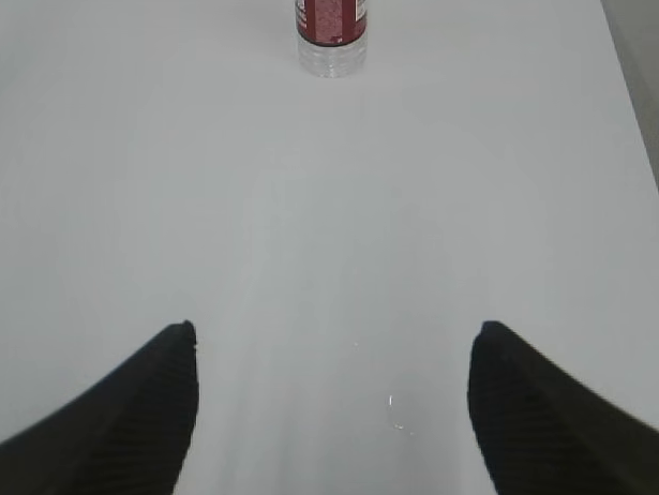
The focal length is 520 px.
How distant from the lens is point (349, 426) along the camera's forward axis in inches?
12.59

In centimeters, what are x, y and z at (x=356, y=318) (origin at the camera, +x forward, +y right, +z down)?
(35.6, 1.8, 4.8)

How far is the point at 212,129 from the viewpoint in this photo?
0.446 m

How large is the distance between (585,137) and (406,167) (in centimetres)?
15.4

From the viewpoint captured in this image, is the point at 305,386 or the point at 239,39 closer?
the point at 305,386

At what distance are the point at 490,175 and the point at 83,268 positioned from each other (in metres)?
0.314

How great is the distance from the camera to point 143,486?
9.0 cm

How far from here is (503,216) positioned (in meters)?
0.396

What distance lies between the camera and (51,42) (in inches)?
19.84

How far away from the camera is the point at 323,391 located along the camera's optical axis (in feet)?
1.086

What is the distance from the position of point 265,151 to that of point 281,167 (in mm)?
22

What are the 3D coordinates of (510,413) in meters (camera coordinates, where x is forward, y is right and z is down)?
(0.098, 0.033, 0.030)

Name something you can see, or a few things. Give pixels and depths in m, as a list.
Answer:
- bottle [332, 29]: 0.438 m

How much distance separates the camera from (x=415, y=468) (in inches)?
12.09

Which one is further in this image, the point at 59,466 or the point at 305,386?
the point at 305,386

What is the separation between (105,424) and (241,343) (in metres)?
0.273

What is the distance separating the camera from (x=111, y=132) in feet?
1.461

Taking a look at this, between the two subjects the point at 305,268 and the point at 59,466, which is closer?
the point at 59,466
